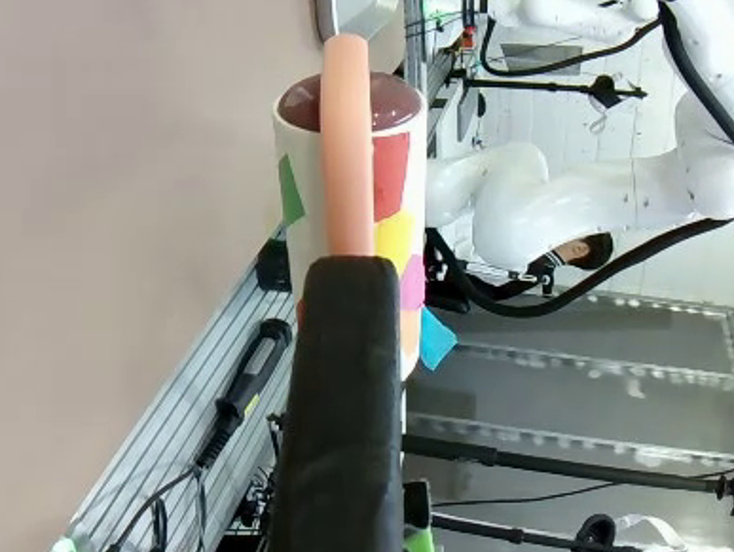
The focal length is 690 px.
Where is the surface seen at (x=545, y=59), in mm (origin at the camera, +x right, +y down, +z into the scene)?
(772, -921, 2785)

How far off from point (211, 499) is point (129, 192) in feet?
1.980

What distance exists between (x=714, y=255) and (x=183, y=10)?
4.363 meters

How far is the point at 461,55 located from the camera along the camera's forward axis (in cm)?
260.4

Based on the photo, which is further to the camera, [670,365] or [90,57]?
[670,365]

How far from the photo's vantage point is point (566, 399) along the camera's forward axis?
379.1 cm

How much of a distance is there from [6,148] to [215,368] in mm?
607

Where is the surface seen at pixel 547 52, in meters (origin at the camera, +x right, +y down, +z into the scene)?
(0.780, -0.952, 2.772)

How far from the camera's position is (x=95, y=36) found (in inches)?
14.50

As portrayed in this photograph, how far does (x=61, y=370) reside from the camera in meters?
0.374

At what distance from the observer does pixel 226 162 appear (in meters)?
0.561

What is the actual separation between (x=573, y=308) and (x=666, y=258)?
70.9cm

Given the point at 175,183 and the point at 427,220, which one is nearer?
the point at 175,183

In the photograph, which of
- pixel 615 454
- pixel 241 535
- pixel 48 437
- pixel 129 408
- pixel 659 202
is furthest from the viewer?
pixel 615 454

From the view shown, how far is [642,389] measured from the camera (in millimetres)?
3819

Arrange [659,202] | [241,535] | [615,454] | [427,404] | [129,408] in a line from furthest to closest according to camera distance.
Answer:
[427,404] > [615,454] > [241,535] > [659,202] > [129,408]

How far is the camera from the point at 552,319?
4317 millimetres

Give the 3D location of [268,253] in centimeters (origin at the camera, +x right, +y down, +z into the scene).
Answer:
(-14.5, -3.4, 100.5)

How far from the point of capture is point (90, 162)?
0.382 m

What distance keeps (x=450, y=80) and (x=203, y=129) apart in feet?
7.336

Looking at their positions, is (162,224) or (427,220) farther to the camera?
(427,220)

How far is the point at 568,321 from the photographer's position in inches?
169.05

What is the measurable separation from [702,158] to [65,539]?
2.767 ft
